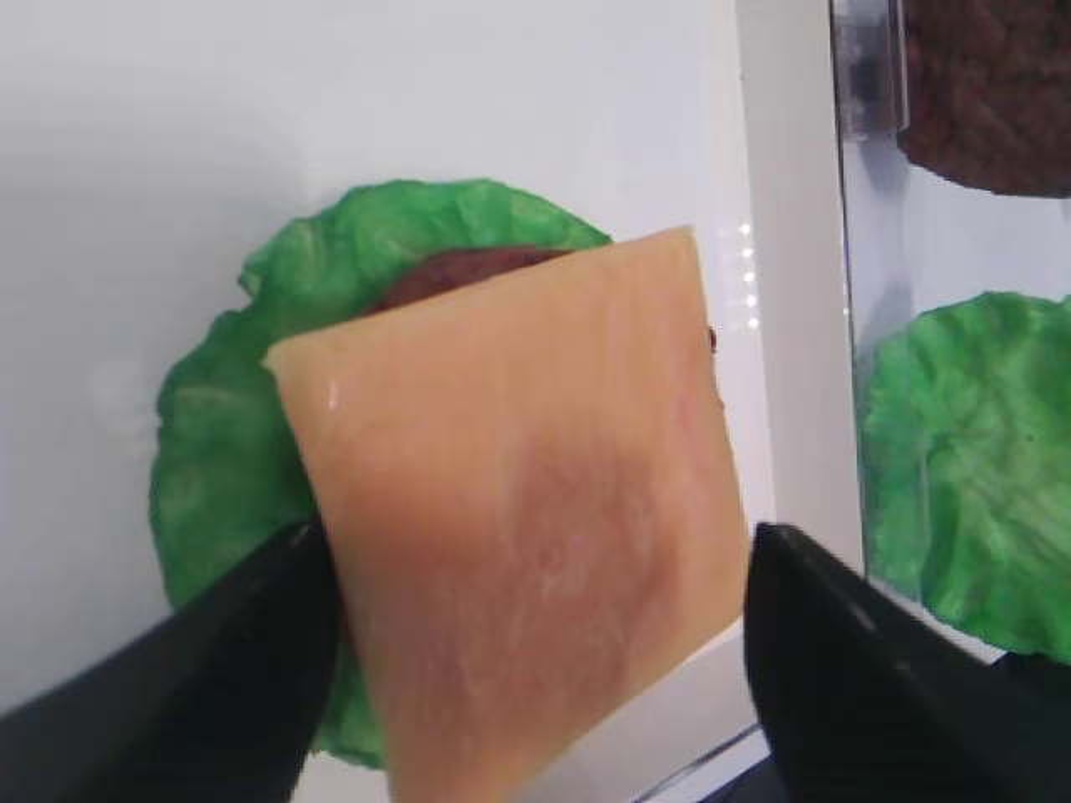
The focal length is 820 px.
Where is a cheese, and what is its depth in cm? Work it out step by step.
Pixel: (521, 554)
Opposite edges: (475, 285), (602, 720)
Size in pixels = √((602 − 475)² + (720 − 285)²) = 453 px
Real size ≈ 8.1 cm
Distance from the camera = focal length × real size / size in pixels = 820 × 8.1 / 453 = 14.7 cm
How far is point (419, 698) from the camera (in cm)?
12.8
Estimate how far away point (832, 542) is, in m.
0.25
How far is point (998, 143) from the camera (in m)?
0.24
